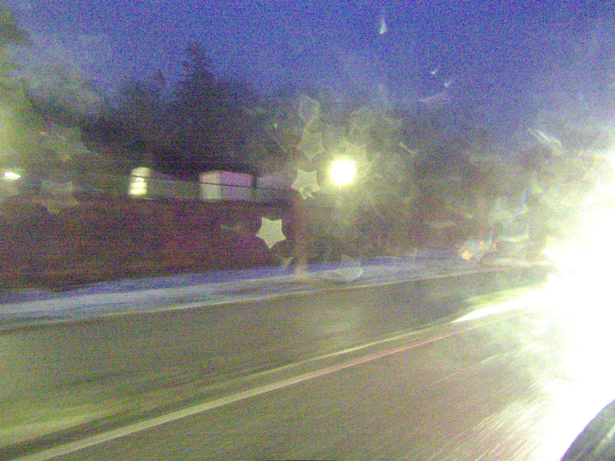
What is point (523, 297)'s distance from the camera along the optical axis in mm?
8081

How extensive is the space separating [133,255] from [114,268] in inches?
40.4

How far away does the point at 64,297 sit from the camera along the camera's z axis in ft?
29.4

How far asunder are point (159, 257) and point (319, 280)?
9277 mm

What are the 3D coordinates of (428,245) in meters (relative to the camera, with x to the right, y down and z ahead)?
(9.13, 1.06, 29.00)

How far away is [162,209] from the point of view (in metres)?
17.9

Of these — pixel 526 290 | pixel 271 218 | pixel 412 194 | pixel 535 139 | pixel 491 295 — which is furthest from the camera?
pixel 412 194

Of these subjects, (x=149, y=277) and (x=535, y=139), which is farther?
(x=535, y=139)

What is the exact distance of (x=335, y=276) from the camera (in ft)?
45.2

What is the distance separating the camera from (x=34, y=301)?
8.46 m

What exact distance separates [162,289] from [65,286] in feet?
11.6

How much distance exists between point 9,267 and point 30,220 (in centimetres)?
172

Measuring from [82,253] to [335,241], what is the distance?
18425 mm

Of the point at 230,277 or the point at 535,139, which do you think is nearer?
the point at 230,277

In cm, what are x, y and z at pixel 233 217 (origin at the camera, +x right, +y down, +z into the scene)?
(-421, -70, 2150)

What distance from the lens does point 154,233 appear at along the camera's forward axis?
17476mm

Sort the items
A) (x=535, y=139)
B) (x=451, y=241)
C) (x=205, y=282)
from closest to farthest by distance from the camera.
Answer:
1. (x=205, y=282)
2. (x=535, y=139)
3. (x=451, y=241)

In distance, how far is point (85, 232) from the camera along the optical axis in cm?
1497

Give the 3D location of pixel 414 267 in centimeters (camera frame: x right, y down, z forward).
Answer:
(486, 161, 1746)

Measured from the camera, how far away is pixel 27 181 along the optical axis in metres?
16.8

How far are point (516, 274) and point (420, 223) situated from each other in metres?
19.0

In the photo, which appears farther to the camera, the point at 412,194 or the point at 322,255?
the point at 412,194

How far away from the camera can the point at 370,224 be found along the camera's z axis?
29748mm
